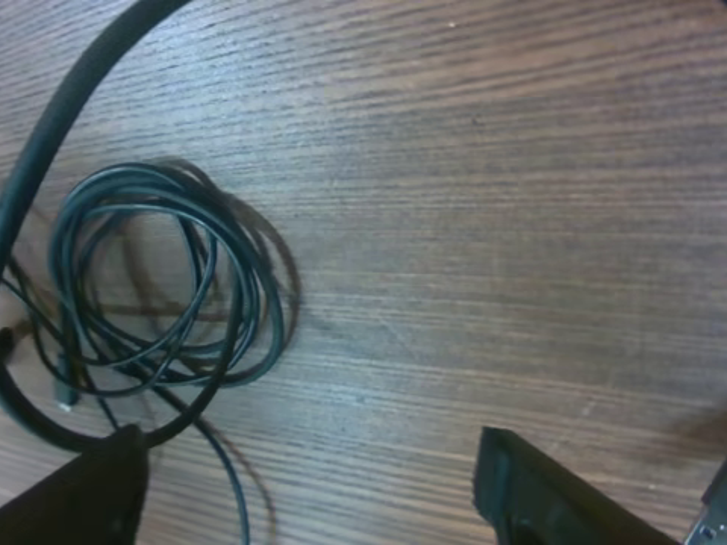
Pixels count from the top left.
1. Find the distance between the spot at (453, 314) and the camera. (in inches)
6.3 inches
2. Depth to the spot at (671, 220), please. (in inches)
5.1 inches
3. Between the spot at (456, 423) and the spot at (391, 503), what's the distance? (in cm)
5.1 centimeters
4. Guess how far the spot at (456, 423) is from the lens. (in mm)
173 millimeters
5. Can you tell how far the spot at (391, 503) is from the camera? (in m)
0.197 meters
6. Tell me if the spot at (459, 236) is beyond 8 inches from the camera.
no
